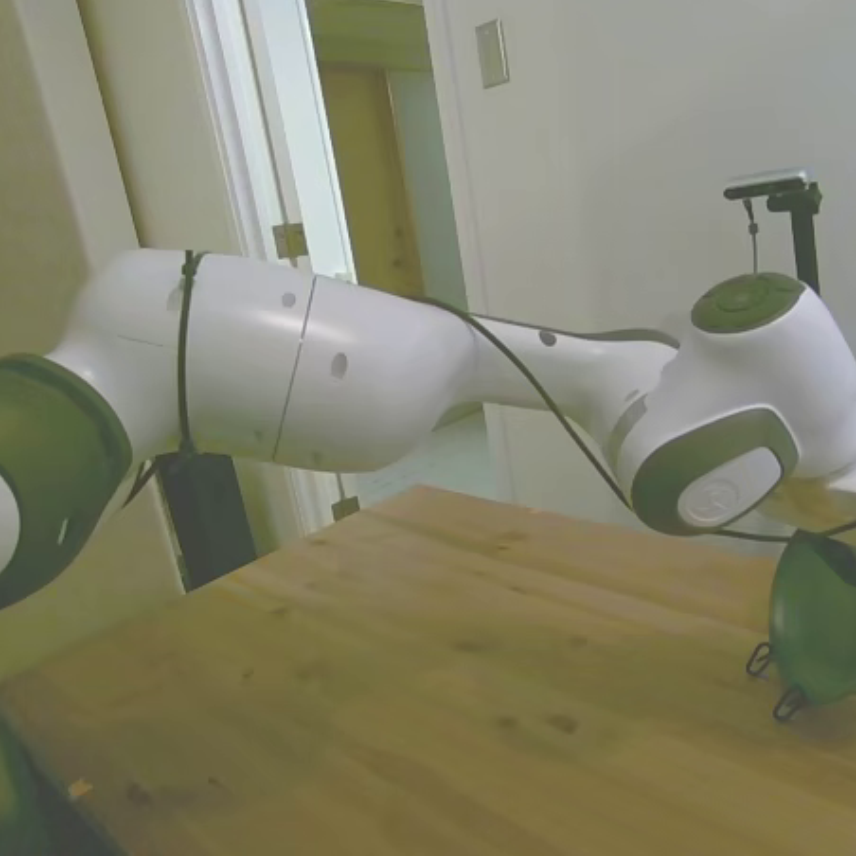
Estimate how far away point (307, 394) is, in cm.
37.2
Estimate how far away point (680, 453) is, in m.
0.454
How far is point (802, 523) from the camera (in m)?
0.615
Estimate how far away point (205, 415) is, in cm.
36.9
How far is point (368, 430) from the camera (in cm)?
39.1
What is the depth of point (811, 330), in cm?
44.4
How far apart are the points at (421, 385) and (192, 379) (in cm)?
11.3
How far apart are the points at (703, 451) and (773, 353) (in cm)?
7.2
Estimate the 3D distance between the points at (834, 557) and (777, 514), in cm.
6.7
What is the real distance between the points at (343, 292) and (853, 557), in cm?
50.3
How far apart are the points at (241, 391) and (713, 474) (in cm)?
27.3
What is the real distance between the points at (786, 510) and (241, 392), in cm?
44.4
